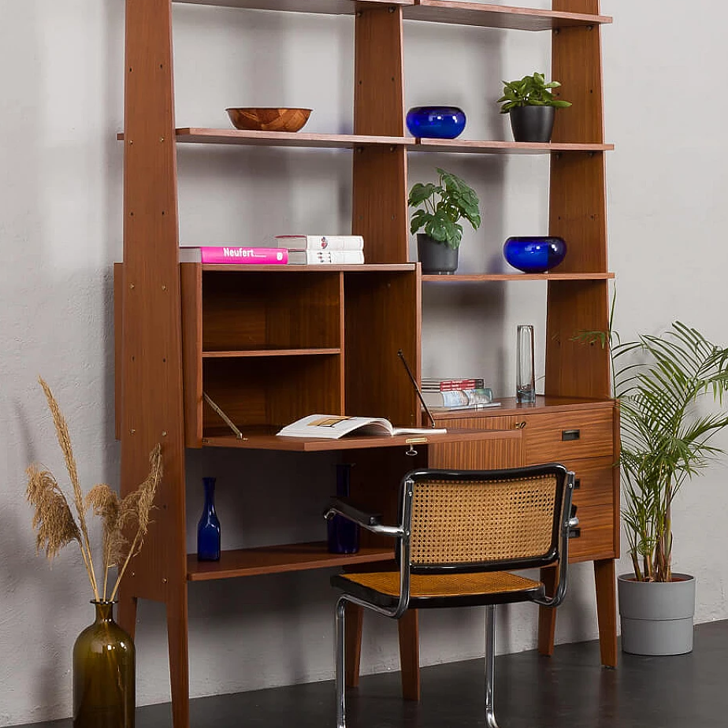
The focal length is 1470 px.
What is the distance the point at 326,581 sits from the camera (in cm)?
536

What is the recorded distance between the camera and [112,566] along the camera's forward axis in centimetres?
461

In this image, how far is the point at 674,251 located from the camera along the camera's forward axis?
6.20 meters

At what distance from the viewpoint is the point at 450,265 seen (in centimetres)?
519

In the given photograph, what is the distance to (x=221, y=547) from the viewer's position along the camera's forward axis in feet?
16.5

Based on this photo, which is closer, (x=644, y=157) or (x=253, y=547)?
(x=253, y=547)

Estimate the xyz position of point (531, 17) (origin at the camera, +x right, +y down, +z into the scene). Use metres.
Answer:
(0.61, -1.27, 5.35)

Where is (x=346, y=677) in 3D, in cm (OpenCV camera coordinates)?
(-6, 108, 512)

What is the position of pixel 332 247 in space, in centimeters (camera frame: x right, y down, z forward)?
(-10, -38, 477)

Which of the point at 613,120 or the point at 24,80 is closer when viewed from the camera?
the point at 24,80

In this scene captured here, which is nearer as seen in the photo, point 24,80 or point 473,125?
point 24,80

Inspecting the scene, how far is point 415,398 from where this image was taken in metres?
4.91

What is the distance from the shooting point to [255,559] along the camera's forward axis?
4772mm

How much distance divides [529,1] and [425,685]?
8.68ft

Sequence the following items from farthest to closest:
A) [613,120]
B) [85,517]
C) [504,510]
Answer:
1. [613,120]
2. [85,517]
3. [504,510]

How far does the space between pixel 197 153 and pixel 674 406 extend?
216 centimetres

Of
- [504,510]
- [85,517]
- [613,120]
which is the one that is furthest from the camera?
[613,120]

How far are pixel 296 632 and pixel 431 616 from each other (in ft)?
1.89

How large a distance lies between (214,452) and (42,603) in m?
0.77

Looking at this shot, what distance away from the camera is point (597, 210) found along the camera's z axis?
216 inches

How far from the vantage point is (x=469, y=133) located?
5.63 meters

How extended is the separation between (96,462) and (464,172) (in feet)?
5.95

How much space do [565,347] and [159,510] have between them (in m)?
1.83
